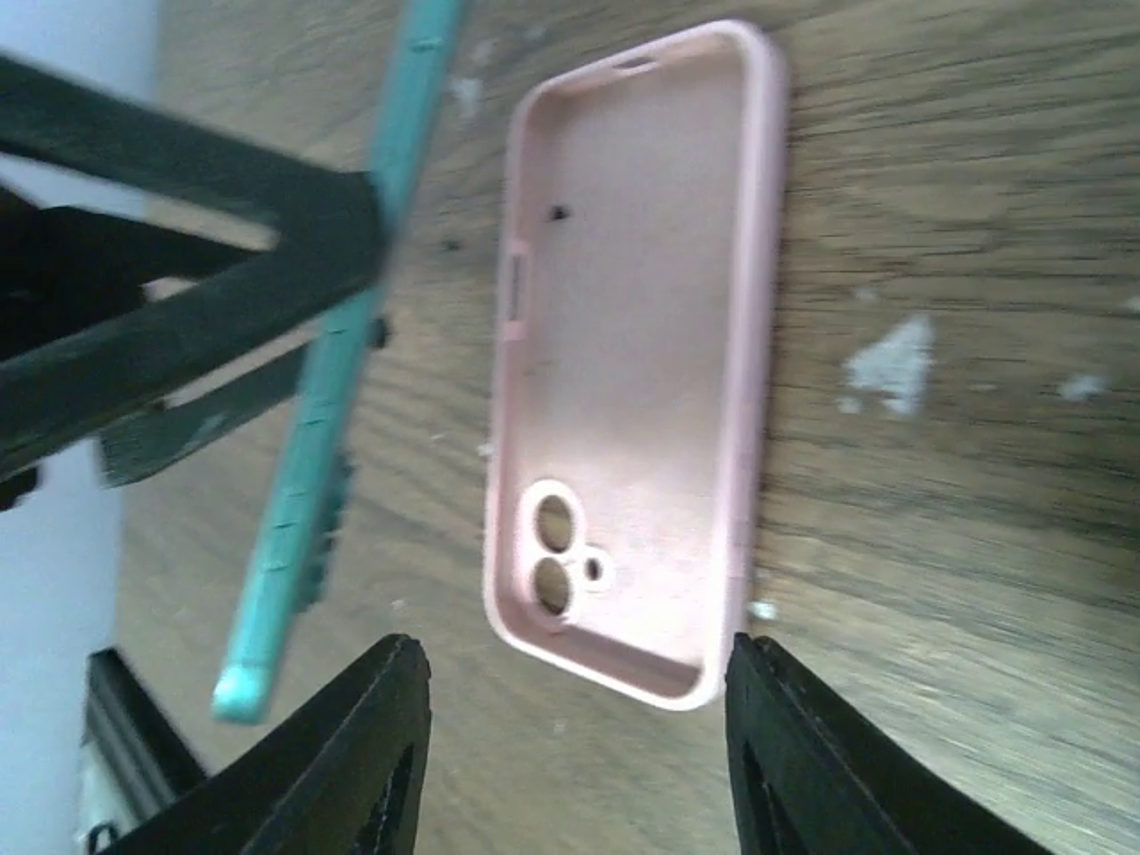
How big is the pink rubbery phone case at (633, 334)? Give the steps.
Real size ≈ 15.9 cm
Edge pixels: (609, 685), (654, 42)
Size in pixels = √((654 - 609)² + (685 - 42)²) = 645 px
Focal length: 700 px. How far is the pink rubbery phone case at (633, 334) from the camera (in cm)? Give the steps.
Depth = focal length · real size / size in pixels = 700 · 15.9 / 645 = 17.3 cm
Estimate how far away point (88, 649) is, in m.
0.552
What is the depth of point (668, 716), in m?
0.168
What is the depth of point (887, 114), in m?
0.135
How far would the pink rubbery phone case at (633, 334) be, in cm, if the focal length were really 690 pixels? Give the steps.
Depth = focal length · real size / size in pixels = 690 · 15.9 / 645 = 17.0 cm
